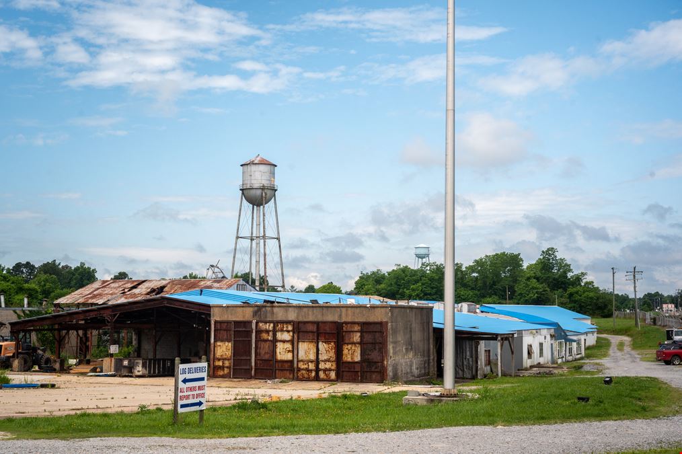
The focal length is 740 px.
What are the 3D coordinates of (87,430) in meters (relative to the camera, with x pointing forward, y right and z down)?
(17.98, -6.13, 4.92)

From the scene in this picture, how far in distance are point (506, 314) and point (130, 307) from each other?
122 feet

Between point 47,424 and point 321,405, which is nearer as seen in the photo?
point 47,424

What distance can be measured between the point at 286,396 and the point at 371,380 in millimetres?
7990

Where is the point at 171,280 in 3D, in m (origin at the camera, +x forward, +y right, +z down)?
(72.06, -16.37, 5.21)

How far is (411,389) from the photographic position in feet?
102

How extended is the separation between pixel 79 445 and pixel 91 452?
1193 mm

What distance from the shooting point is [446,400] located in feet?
75.2

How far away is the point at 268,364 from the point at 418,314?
27.3ft

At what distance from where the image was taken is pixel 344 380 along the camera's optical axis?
3684 cm

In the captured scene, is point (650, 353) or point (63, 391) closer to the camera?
point (63, 391)

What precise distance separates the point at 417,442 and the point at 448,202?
8.66m

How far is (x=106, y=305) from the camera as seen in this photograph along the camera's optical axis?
44.6m

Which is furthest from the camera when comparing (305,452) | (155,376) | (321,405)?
(155,376)

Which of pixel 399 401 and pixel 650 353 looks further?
pixel 650 353

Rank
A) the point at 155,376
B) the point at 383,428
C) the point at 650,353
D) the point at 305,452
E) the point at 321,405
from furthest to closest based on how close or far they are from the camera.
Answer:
the point at 650,353
the point at 155,376
the point at 321,405
the point at 383,428
the point at 305,452

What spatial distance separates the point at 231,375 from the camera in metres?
39.3

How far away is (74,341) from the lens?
212 ft

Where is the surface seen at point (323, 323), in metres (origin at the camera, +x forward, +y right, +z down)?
(37.69, -0.87, 4.90)

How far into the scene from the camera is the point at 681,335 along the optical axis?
6375 cm

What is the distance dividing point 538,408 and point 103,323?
37157 millimetres

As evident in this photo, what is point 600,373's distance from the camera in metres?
42.4

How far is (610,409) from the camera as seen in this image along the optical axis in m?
20.7
